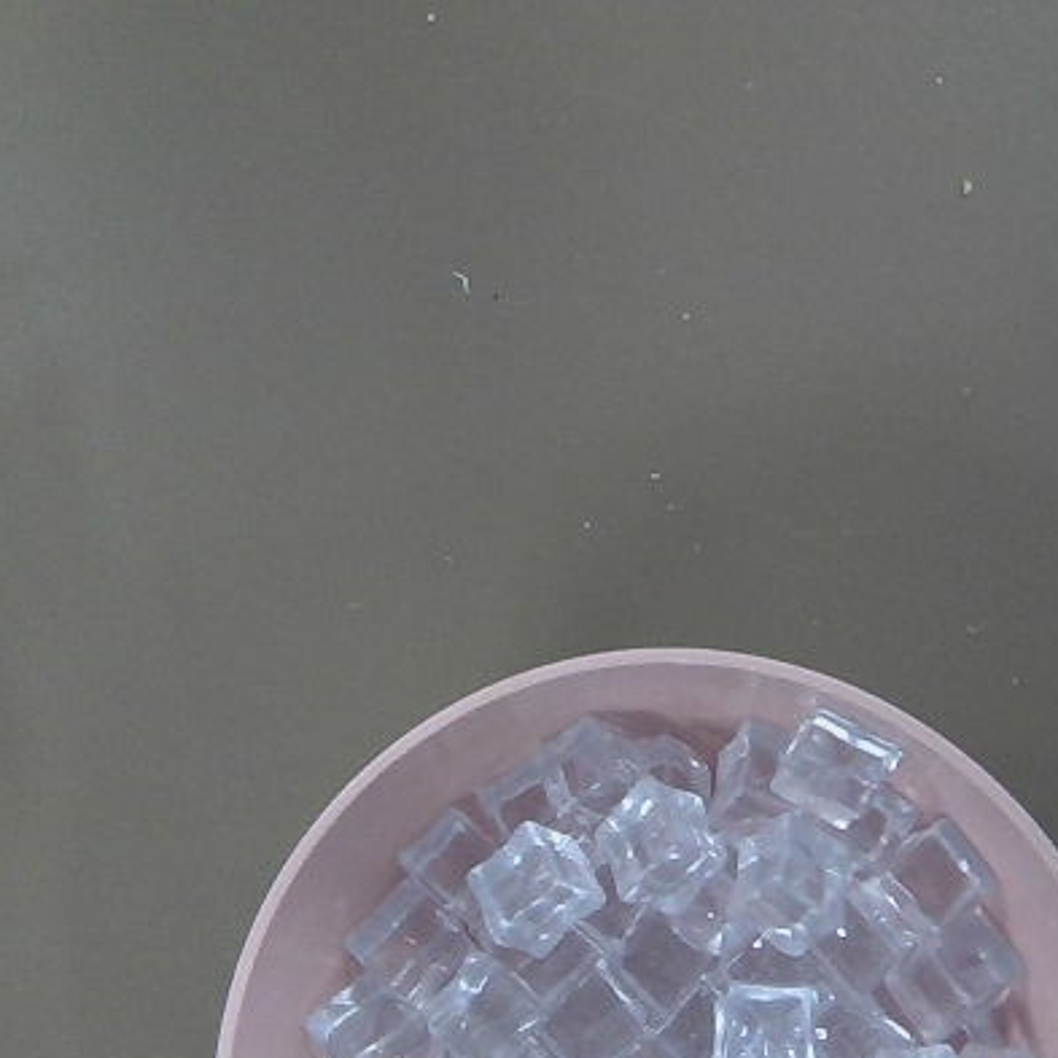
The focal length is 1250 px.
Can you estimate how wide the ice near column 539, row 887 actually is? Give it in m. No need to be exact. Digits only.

0.03

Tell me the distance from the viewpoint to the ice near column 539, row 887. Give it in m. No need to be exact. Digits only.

0.30

